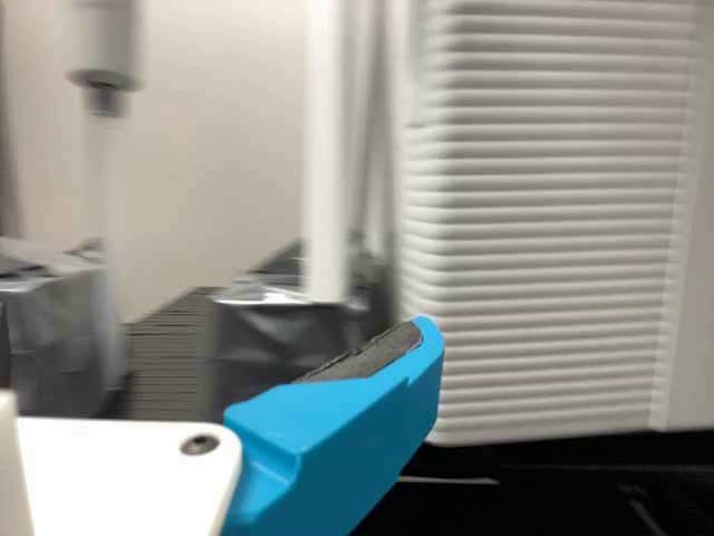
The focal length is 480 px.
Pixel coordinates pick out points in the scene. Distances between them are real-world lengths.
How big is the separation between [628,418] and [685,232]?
0.098 metres

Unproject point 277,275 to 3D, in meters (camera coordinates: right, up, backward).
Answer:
(-0.049, -0.004, -0.297)

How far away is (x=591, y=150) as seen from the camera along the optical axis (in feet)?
0.734

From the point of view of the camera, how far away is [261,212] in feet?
2.497

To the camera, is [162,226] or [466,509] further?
[162,226]

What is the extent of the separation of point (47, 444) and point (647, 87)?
0.251m

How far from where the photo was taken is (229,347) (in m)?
0.266

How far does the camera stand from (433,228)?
0.766ft

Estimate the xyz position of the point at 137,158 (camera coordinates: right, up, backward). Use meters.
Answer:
(-0.344, 0.175, -0.772)

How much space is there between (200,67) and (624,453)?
0.710 m

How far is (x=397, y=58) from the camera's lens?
10.65 inches

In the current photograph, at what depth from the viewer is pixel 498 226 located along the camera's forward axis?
23.1 cm

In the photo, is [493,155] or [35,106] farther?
[35,106]

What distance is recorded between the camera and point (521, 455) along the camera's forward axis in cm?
31.3

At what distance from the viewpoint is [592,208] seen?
0.229 metres

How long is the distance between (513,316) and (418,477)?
0.133m

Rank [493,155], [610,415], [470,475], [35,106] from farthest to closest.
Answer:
[35,106] → [470,475] → [610,415] → [493,155]

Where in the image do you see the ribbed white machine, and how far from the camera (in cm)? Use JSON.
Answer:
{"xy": [557, 223], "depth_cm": 23.1}
